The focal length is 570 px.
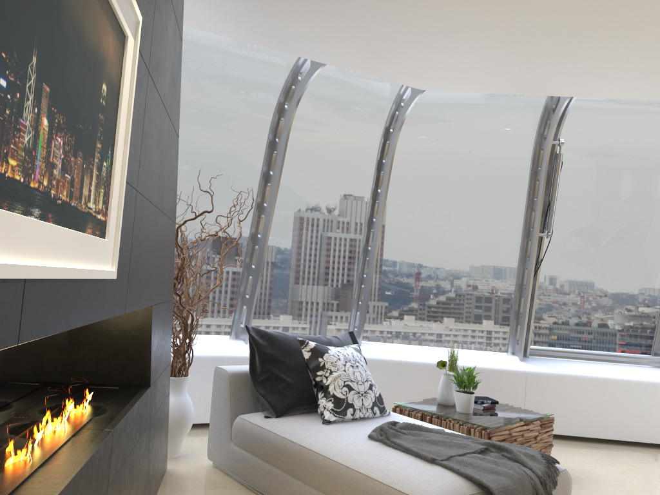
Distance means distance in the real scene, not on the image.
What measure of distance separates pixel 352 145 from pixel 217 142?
1.33 meters

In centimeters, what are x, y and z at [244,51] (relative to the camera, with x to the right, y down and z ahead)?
(-69, -159, 464)

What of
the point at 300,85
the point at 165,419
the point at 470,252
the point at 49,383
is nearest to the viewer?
the point at 49,383

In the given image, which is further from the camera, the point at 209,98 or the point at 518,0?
the point at 209,98

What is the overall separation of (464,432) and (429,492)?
161 cm

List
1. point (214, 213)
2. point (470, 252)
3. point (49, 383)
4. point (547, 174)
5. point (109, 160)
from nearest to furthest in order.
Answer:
point (109, 160)
point (49, 383)
point (214, 213)
point (547, 174)
point (470, 252)

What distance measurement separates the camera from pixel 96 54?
1.36m

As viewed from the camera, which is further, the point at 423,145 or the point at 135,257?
the point at 423,145

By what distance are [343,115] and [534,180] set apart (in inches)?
78.1

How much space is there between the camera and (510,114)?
5.41 meters

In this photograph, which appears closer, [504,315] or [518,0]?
[518,0]

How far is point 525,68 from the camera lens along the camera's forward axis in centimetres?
394

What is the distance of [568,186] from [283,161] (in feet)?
9.33

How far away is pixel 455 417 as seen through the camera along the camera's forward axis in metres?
4.15

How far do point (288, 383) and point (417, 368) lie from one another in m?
2.20

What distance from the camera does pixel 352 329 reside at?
6.14m

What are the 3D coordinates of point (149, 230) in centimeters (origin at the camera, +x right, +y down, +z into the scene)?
(-75, -7, 237)

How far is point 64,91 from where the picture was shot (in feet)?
3.81

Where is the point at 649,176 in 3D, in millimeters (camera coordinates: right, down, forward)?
(3102, -692, 5553)

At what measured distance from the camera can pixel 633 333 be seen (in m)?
5.89

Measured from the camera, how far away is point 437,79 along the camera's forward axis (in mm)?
4267

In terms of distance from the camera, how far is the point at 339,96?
17.2 feet

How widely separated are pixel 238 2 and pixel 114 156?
2.05 m
